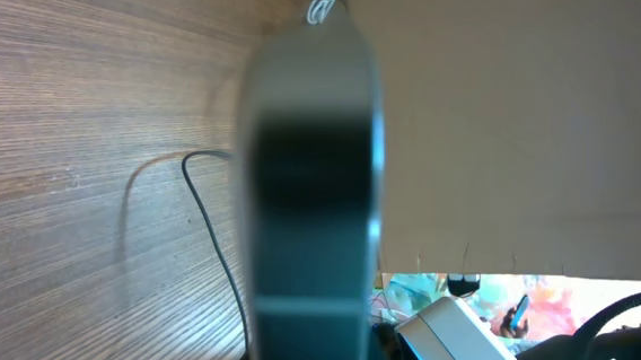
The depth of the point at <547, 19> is 74.7 centimeters.
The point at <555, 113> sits 77.6 centimeters from the camera.
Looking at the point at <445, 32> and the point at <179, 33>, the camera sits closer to the point at <179, 33>.
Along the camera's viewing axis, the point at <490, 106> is 82.2 centimeters out.
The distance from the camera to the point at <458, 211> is 89.5 centimeters.
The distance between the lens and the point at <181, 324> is 39.1 centimeters.
